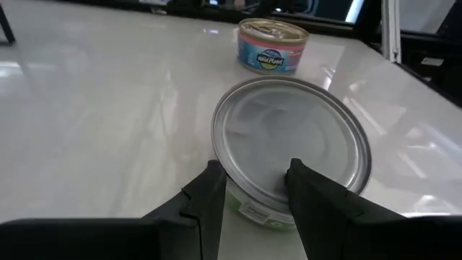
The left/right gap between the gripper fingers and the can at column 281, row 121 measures 0.7 in to the right.
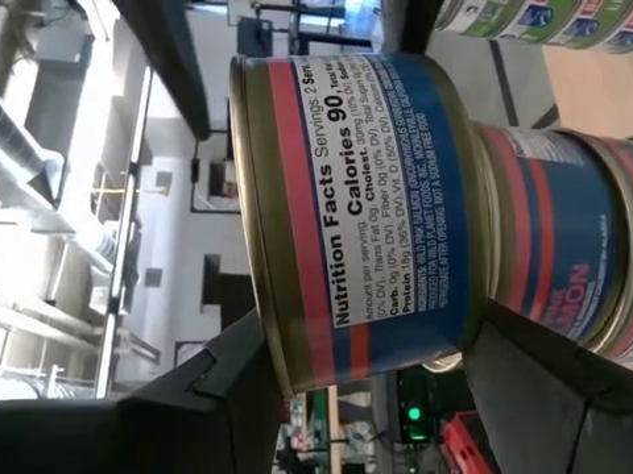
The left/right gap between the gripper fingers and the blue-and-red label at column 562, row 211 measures 1.9 in to the right.
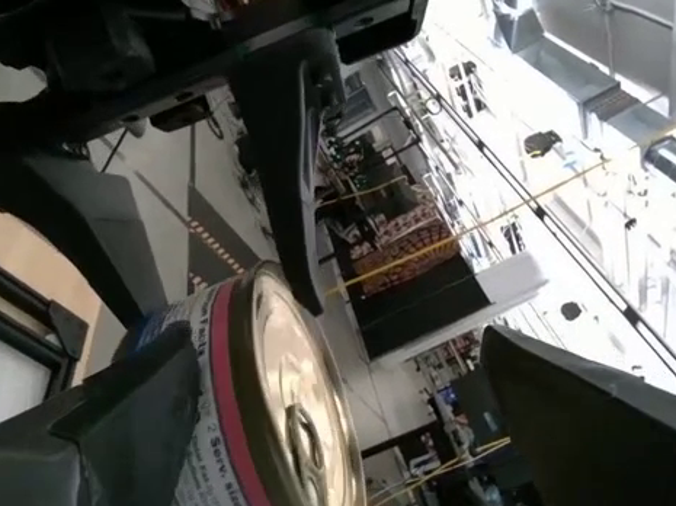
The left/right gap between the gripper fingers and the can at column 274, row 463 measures 0.7 in to the left.
